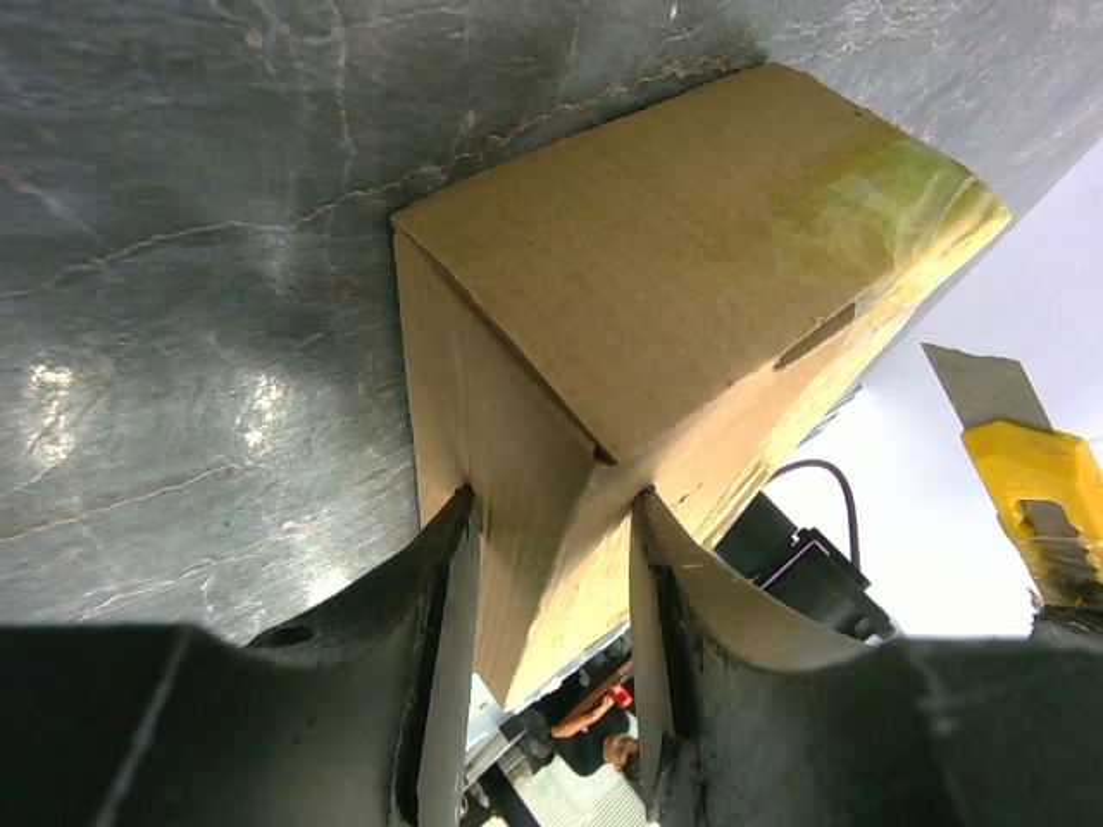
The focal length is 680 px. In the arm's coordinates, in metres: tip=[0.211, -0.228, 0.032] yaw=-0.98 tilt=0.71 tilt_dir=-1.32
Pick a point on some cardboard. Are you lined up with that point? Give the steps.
Cardboard: pixel (690, 259)
Where the gripper would land if it went straight down: (551, 503)
Gap right in the image: about 0.025 m
Gap up in the image: about 0.065 m
Image right, in the arm's axes = (cos(yaw), sin(yaw)) = (cos(-0.98), sin(-0.98)) = (0.557, -0.830)
Image up, in the arm's axes = (-sin(yaw), cos(yaw)) = (0.830, 0.557)
Move = gap right * image right + gap up * image up = 0.025 * (0.557, -0.830) + 0.065 * (0.830, 0.557) = (0.068, 0.015) m
Target = tip + move = (0.211, -0.228) + (0.068, 0.015) = (0.279, -0.213) m
Distance to move = sqrt(0.068^2 + 0.015^2) = 0.070 m
Lined up (within 0.02 m)? 0.070 >= 0.02, so no
